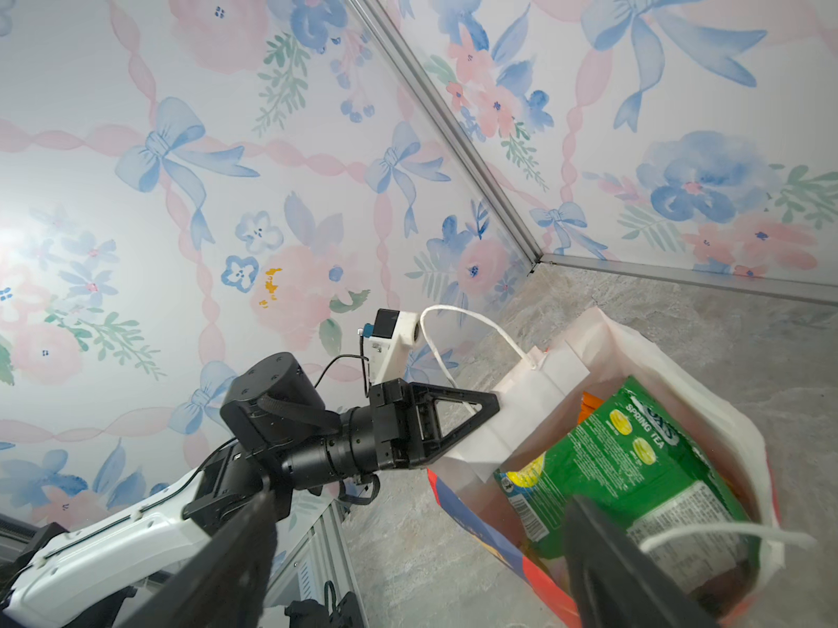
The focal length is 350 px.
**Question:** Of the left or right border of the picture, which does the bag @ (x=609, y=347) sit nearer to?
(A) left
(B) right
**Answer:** B

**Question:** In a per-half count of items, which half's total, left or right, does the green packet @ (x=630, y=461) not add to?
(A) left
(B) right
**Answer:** A

